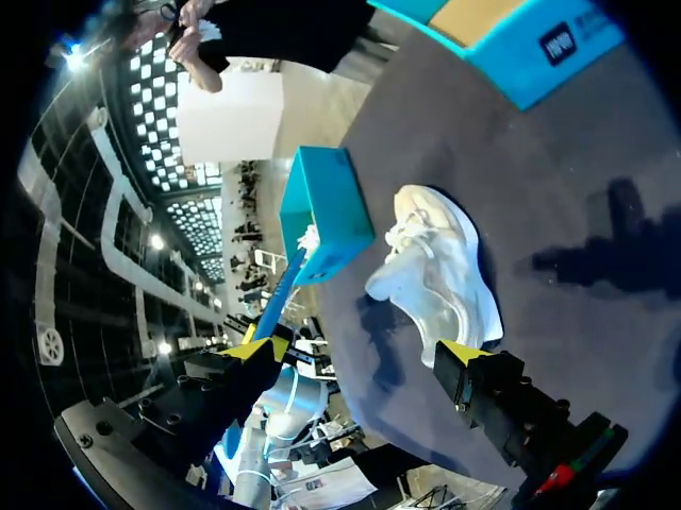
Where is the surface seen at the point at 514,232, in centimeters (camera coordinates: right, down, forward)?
(20.9, -3.9, 23.9)

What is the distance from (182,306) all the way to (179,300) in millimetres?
233

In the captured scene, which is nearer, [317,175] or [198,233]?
[317,175]

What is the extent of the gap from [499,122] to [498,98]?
41 millimetres

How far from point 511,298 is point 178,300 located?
26.248ft

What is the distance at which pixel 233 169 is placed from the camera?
6090mm

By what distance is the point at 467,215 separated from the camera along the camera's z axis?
0.303m

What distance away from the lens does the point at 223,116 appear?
144.42 inches

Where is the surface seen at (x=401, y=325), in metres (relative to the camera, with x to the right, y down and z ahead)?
(0.104, 0.144, 0.480)

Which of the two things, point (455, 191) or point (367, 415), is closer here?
point (455, 191)

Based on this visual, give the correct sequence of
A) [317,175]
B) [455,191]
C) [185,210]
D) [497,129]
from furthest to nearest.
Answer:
[185,210] → [317,175] → [455,191] → [497,129]

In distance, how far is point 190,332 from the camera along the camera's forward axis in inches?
218.79

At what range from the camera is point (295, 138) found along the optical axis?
3673 millimetres

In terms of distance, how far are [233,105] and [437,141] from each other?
542.2 cm

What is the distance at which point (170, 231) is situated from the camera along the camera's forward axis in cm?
542.2

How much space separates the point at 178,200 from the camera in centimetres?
541.8

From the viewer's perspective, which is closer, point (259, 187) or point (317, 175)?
point (317, 175)

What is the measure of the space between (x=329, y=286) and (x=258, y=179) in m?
7.049

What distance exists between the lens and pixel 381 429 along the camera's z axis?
63.2 cm

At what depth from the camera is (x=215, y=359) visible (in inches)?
2.67

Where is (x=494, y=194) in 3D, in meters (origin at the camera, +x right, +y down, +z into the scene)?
(0.191, -0.092, 0.256)

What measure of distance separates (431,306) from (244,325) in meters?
0.265

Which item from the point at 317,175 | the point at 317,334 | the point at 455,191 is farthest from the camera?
the point at 317,334
